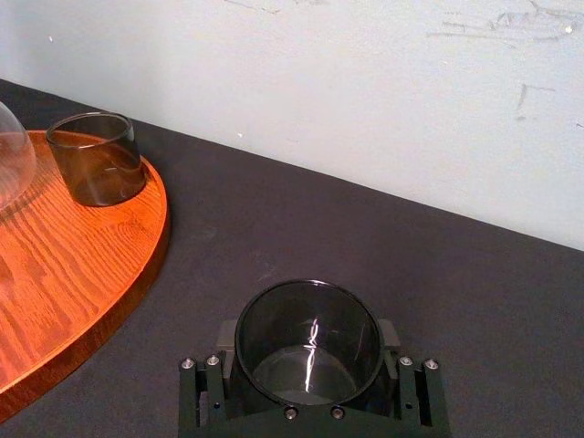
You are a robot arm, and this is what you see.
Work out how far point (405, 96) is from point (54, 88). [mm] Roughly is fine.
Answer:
505
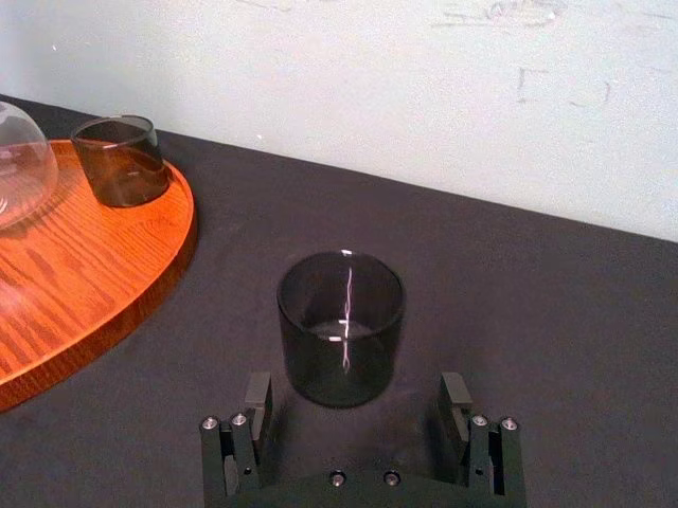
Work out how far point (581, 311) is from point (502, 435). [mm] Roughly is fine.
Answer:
177
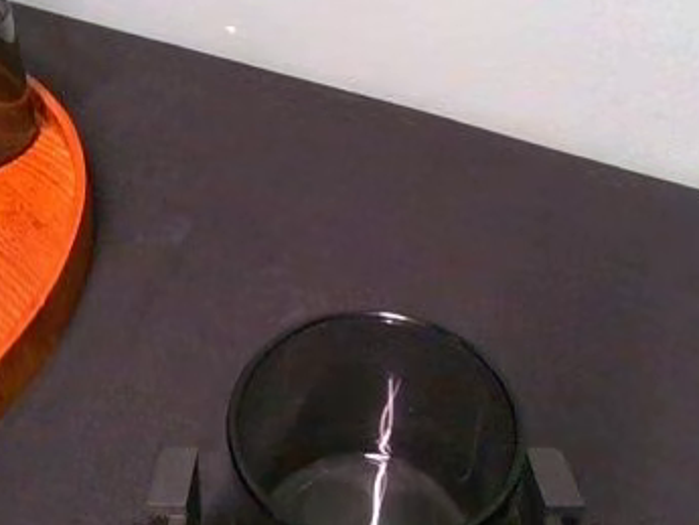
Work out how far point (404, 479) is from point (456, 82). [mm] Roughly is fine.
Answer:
229
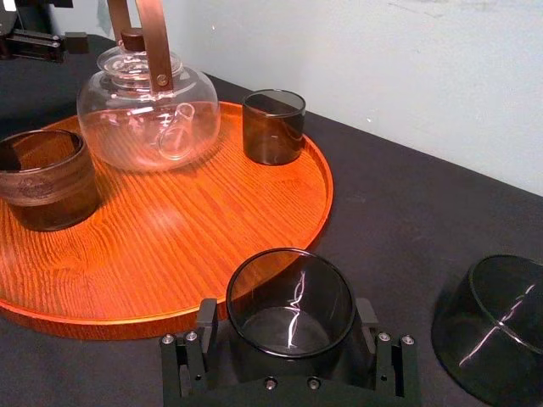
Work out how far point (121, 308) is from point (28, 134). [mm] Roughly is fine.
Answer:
175
